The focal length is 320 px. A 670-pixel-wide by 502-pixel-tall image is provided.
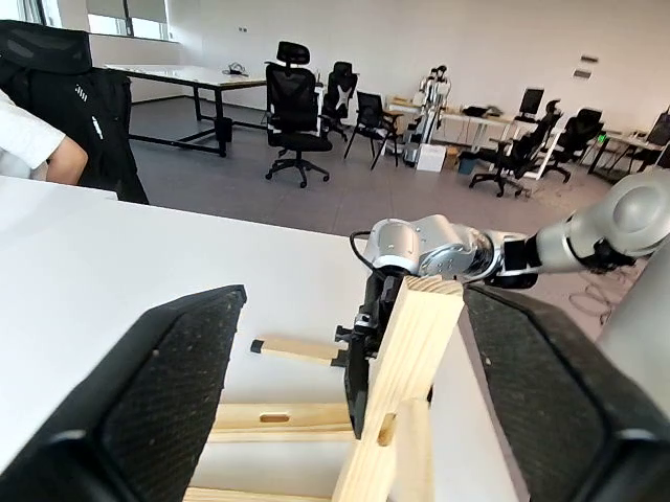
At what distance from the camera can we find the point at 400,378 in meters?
0.199

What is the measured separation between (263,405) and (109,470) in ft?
1.028

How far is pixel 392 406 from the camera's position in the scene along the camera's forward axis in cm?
20.8

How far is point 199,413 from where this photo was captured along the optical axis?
0.237ft

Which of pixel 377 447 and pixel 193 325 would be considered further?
pixel 377 447

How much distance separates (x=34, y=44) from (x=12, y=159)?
0.469m

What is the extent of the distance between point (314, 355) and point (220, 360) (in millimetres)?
339

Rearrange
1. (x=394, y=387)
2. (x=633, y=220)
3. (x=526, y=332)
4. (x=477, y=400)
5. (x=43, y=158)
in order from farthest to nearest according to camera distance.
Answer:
(x=43, y=158) → (x=477, y=400) → (x=633, y=220) → (x=394, y=387) → (x=526, y=332)

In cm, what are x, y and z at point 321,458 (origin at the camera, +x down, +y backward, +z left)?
(18.5, -31.7, 2.4)

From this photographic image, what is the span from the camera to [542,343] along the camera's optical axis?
6.2 centimetres

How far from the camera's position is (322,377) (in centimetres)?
39.9

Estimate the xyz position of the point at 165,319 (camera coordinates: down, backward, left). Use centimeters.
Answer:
(1.0, -6.6, 3.8)

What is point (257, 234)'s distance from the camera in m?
0.660

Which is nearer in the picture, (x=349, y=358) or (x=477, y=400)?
(x=349, y=358)

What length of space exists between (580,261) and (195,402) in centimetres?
38.2

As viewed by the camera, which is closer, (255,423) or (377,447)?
(377,447)

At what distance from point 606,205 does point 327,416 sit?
0.342 m

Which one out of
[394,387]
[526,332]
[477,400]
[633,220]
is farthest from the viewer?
[477,400]

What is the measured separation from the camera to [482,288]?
0.301ft

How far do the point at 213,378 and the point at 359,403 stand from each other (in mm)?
150

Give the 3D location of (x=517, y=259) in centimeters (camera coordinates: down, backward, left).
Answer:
(-1.5, -37.2, -20.1)

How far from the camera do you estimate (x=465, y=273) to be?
35.3 centimetres

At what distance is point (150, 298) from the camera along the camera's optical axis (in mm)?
471
